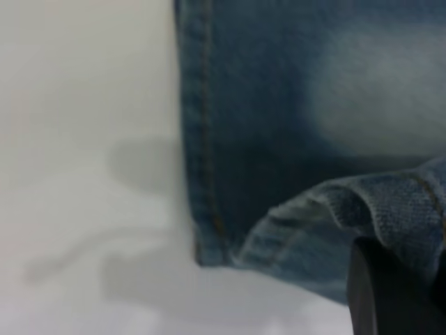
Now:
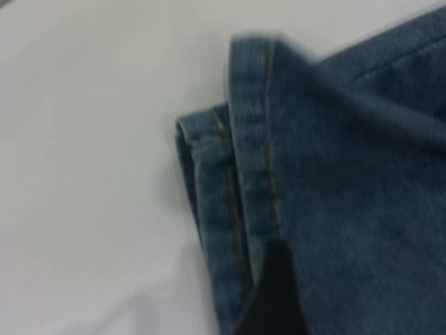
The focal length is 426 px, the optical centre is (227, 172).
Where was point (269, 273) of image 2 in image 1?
on the gripper
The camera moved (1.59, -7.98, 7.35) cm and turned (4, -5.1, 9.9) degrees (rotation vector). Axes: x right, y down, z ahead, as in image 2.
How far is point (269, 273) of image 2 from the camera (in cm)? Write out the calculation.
Same point in image 1: it moves with the camera, so can't triangulate
Depth by eye: about 10.4 cm
